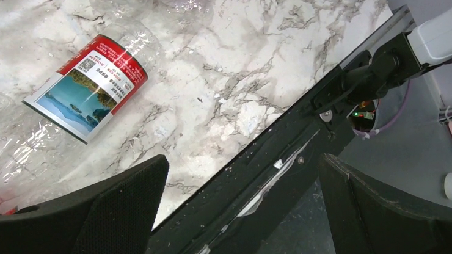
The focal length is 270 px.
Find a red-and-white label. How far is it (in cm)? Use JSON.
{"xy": [90, 88], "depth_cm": 23.7}
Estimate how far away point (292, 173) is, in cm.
42.3
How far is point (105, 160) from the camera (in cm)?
29.4
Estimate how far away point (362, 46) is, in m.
0.548
